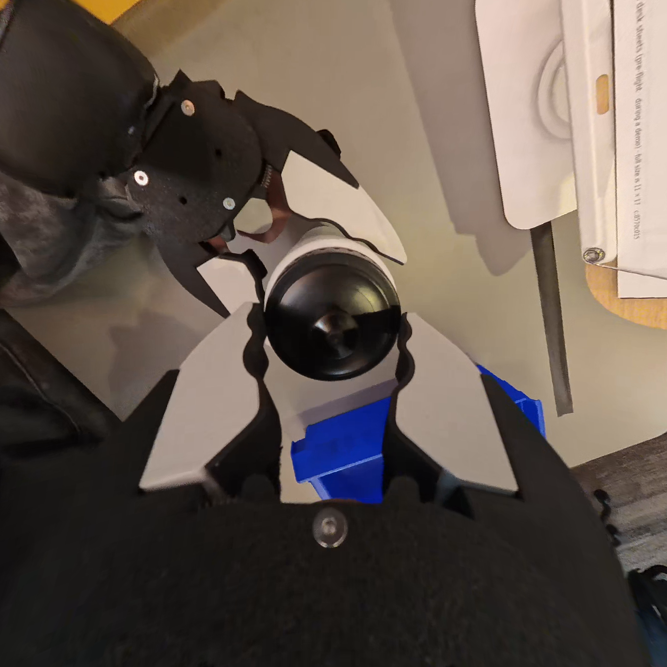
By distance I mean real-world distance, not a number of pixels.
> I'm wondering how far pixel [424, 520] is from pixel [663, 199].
9.9 in
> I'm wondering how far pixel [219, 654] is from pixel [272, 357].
13.2 in
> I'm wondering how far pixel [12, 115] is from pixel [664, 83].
10.7 in
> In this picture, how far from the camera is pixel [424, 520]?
2.0 in
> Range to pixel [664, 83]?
5.8 in
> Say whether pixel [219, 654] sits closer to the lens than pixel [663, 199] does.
yes
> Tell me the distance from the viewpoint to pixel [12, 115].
2.4 in
